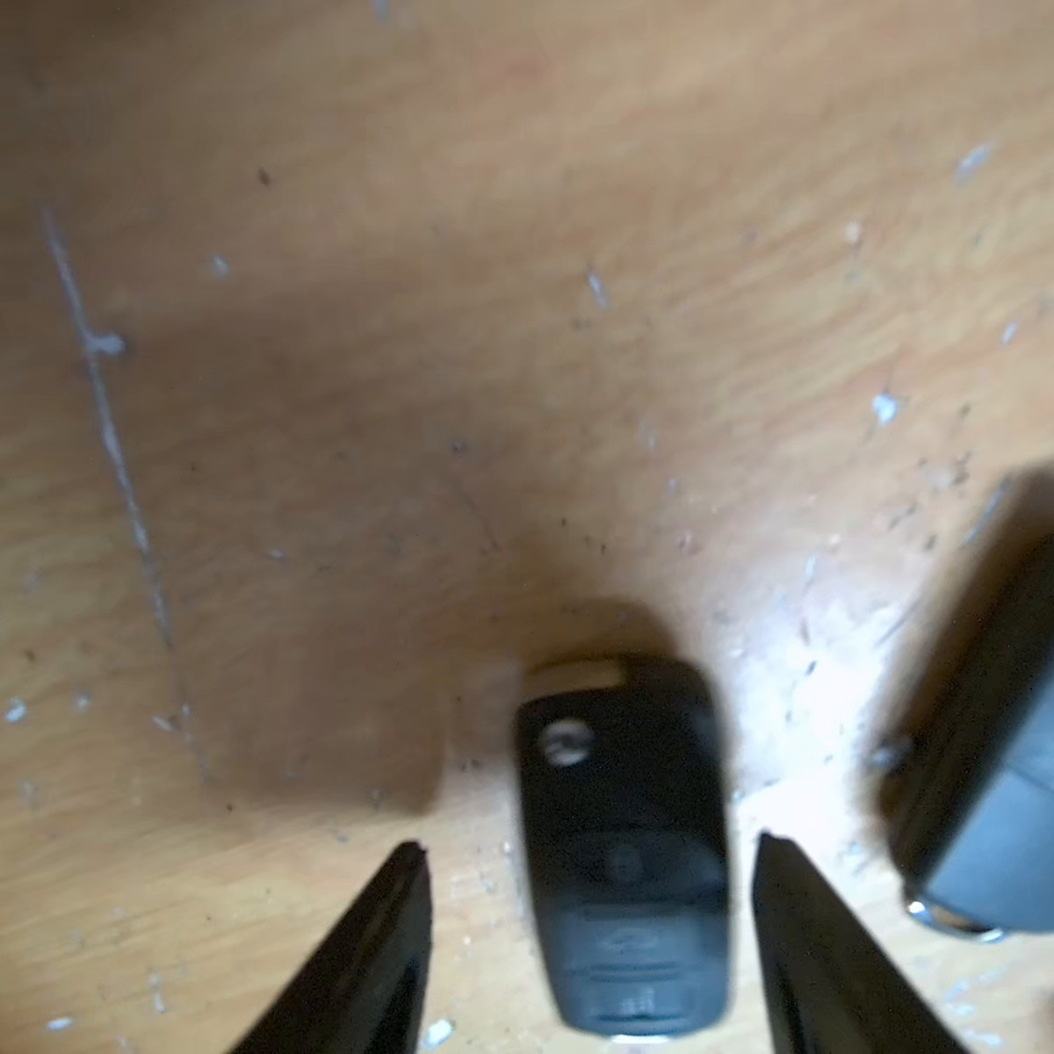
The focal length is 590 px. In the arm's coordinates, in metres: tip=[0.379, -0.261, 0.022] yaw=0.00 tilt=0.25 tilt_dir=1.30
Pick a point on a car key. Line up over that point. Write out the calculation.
Car key: at (624, 822)
Spot straight below the gripper: (584, 867)
Offset right in the picture ≈ 0.005 m
Offset up in the picture ≈ 0.015 m
Picture right, in the arm's axes = (cos(yaw), sin(yaw)) = (cos(0.00), sin(0.00)) = (1.000, 0.000)
Picture up, in the arm's axes = (-sin(yaw), cos(yaw)) = (0.000, 1.000)
Move = offset right * picture right + offset up * picture up = 0.005 * (1.000, 0.000) + 0.015 * (0.000, 1.000) = (0.005, 0.015) m
Goal = tip + move = (0.379, -0.261) + (0.005, 0.015) = (0.384, -0.246) m
Length of the move = sqrt(0.005^2 + 0.015^2) = 0.016 m
Lined up to begin with (within 0.02 m)? 0.016 < 0.02, so yes
